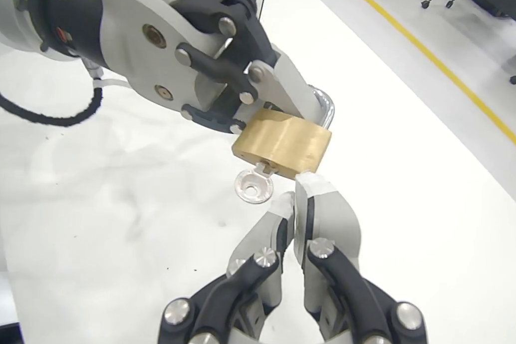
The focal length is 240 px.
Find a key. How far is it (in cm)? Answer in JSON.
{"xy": [254, 186], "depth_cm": 13.1}
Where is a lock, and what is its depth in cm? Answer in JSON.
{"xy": [283, 142], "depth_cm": 13.0}
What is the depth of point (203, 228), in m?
0.258
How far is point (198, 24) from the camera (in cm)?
10.4
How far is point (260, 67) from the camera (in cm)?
11.5
